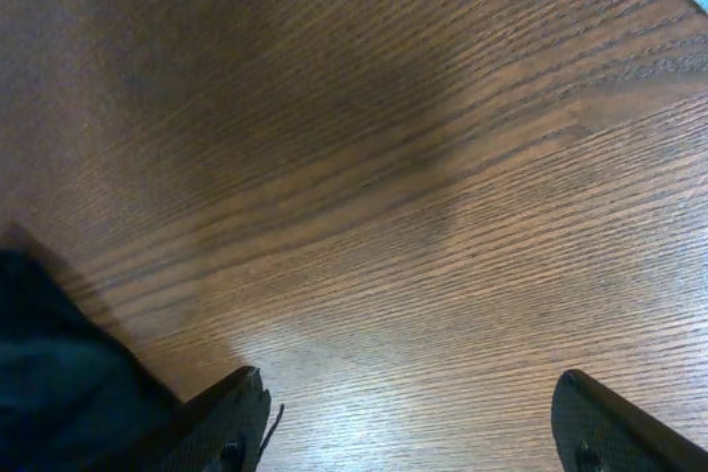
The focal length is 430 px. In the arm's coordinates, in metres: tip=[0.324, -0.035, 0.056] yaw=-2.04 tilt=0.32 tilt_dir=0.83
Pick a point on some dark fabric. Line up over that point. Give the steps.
Dark fabric: pixel (79, 400)
Spot straight below the gripper: (466, 271)
Offset right in the image: about -0.196 m
Offset up in the image: about -0.095 m
Image right, in the arm's axes = (cos(yaw), sin(yaw)) = (cos(-2.04), sin(-2.04)) = (-0.452, -0.892)
Image up, in the arm's axes = (-sin(yaw), cos(yaw)) = (0.892, -0.452)
Move = offset right * image right + offset up * image up = -0.196 * (-0.452, -0.892) + (-0.095) * (0.892, -0.452) = (0.004, 0.218) m
Goal = tip + move = (0.324, -0.035) + (0.004, 0.218) = (0.328, 0.183) m
Length of the move = sqrt(0.004^2 + 0.218^2) = 0.218 m
Lined up to begin with (within 0.02 m)? 0.218 >= 0.02, so no
